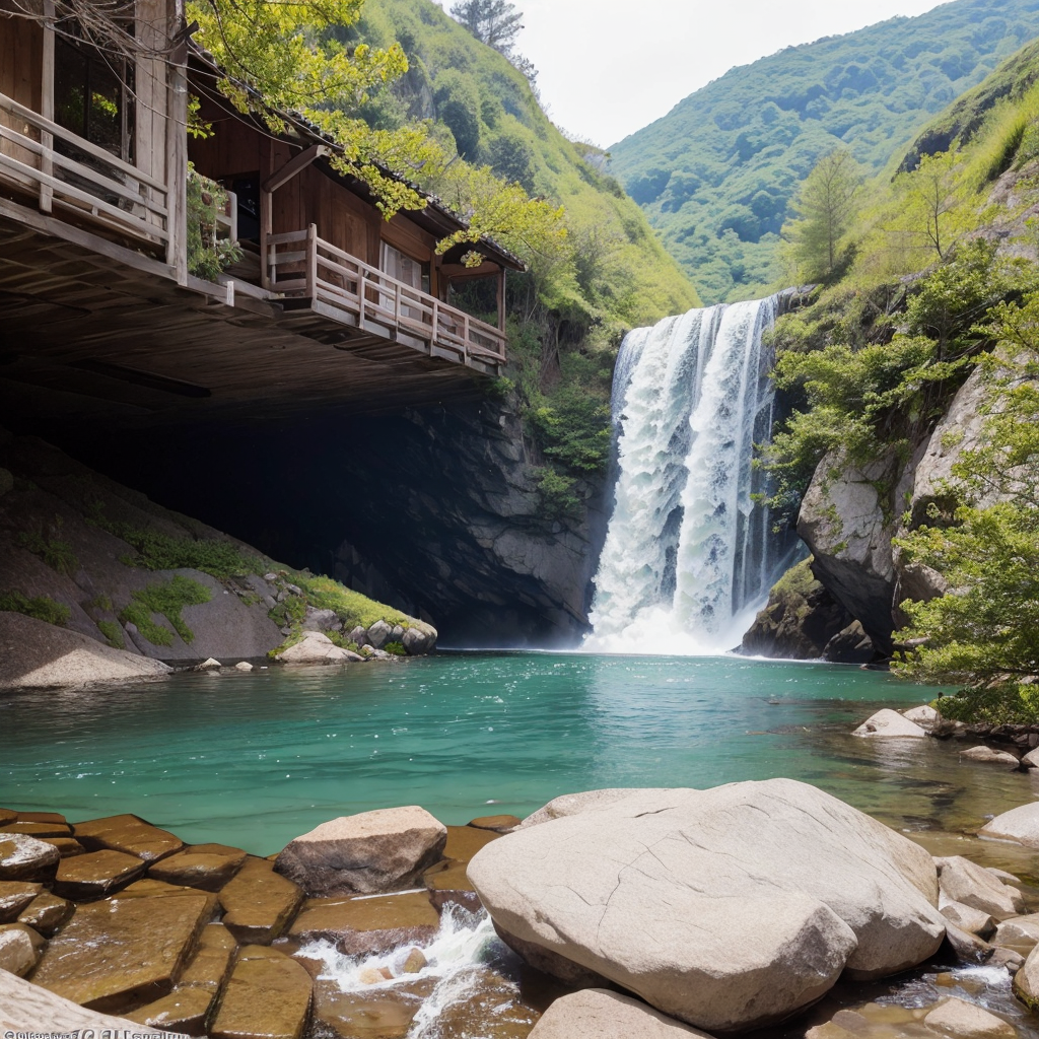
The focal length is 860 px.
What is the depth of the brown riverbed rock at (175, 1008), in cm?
340.0
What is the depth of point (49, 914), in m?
4.105
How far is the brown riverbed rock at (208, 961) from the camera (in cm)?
384.8
